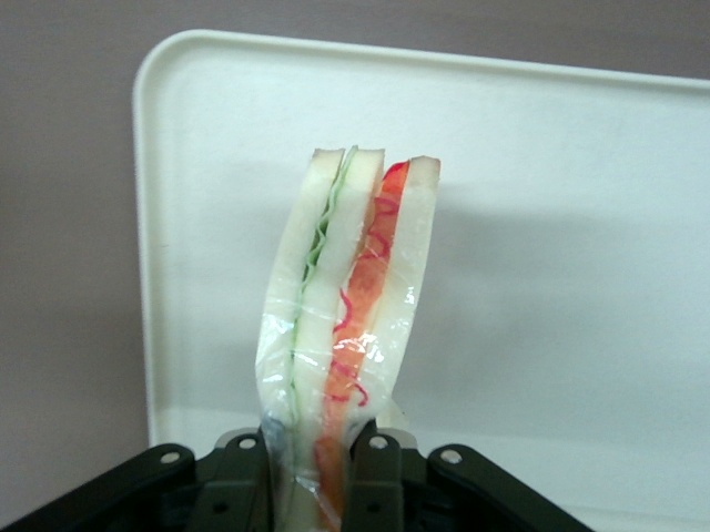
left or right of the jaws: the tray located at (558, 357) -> Right
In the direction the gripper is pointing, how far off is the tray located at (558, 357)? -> ~0.07 meters
